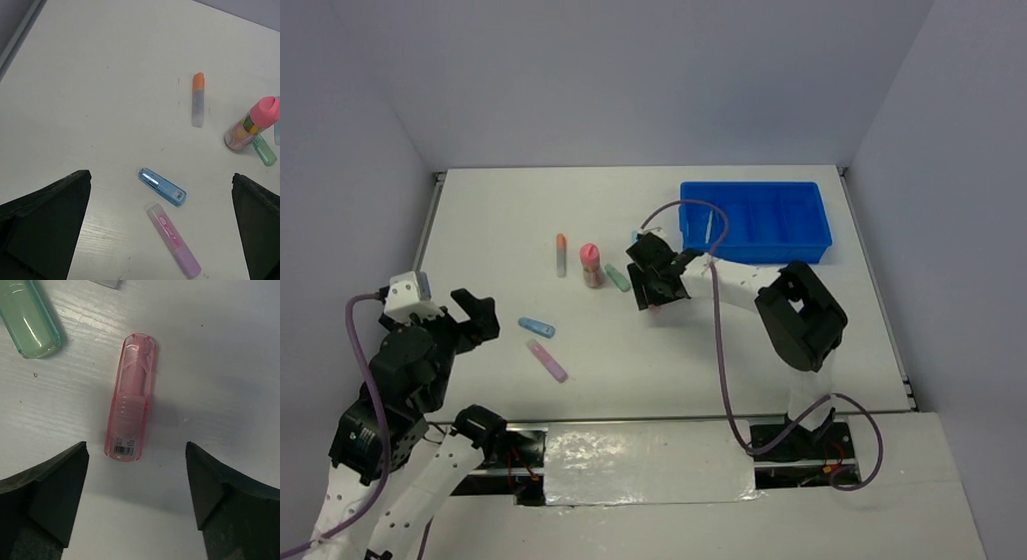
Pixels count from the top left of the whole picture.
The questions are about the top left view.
Operator: How far away from the fingertips is the pink-purple highlighter @ (173, 241)?
Robot: approximately 0.263 m
Operator: Is the gripper going to be short of the orange-capped highlighter @ (197, 100) even after moving 0.2 m in the direction it points?
Robot: yes
Operator: Tell me whether the pink-capped tube @ (253, 123) sits left of the fingers.
Robot: no
Operator: Does the orange-capped highlighter @ (197, 100) appear on the left or right relative to the tool tip?
Robot: right
Operator: How far ahead of your fingertips is the pink-capped tube @ (253, 123), counting only the way the gripper faces?
Robot: approximately 0.213 m
